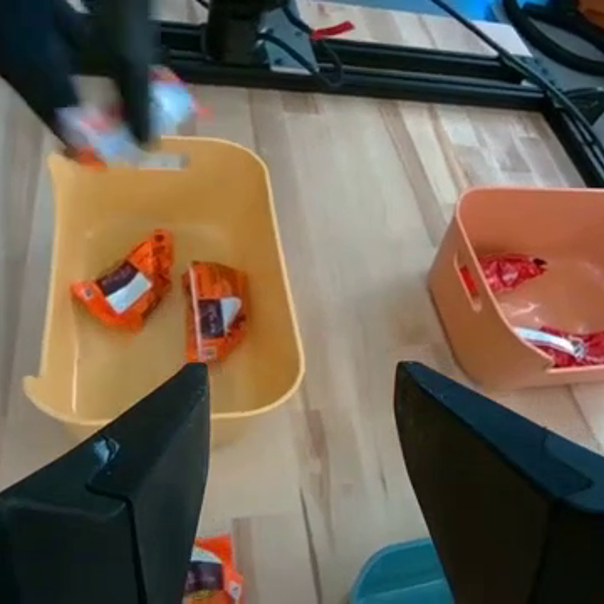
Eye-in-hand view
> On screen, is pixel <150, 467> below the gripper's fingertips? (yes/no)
yes
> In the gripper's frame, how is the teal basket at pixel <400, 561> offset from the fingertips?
right 0.052 meters, then down 0.148 meters, then forward 0.098 meters
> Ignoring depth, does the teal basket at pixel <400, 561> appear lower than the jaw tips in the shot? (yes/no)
yes
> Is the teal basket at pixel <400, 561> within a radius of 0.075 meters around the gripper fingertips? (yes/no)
no
